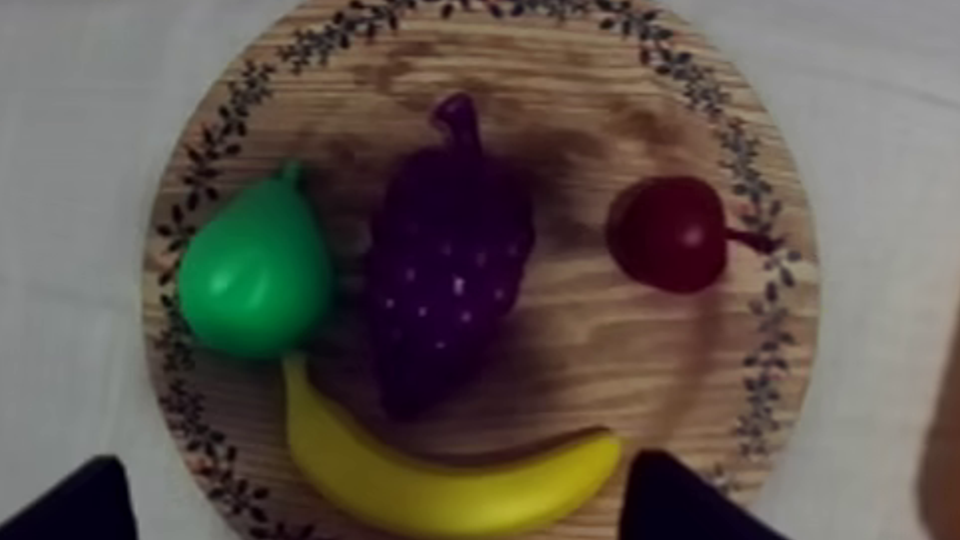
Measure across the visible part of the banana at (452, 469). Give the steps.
Real size ≈ 12.7 cm
Edges: (287, 429), (583, 502)
Size in the image = √((583 − 287)² + (502 − 429)²) = 305 px
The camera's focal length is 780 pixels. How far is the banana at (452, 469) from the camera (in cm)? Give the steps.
Distance from the camera = focal length × real size / size in the image = 780 × 12.7 / 305 = 32.5 cm
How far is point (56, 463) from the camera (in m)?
0.361
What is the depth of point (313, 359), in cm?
34.5
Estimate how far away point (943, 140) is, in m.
0.312
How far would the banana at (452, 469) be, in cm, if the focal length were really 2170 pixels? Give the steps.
Distance from the camera = focal length × real size / size in the image = 2170 × 12.7 / 305 = 90.4 cm
